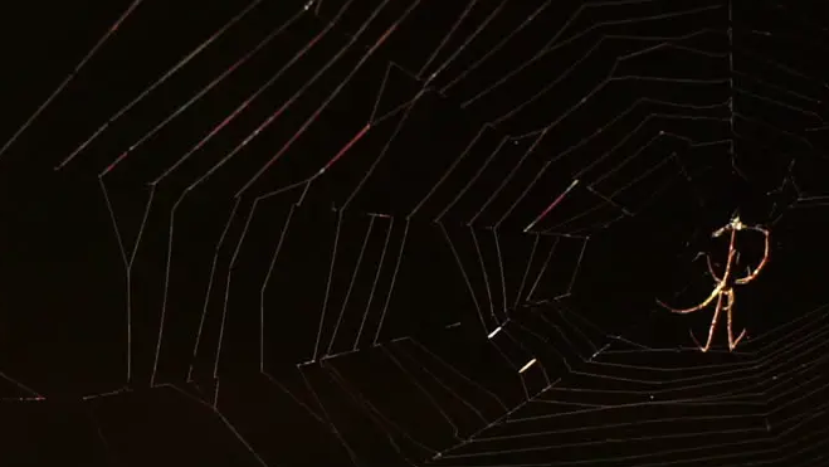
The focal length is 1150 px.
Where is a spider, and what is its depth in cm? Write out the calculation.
Position in the image: (725, 285)
Endpoints: (705, 351), (740, 214)
Apparent size = sqrt((740 - 705)**2 + (351 - 214)**2) = 141 px
True size ~ 2.4 cm
Depth = focal length * true size / apparent size = 1150 * 2.4 / 141 = 19.6 cm
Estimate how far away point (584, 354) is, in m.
0.188
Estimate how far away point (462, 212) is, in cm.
16.8
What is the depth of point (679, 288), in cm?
19.2
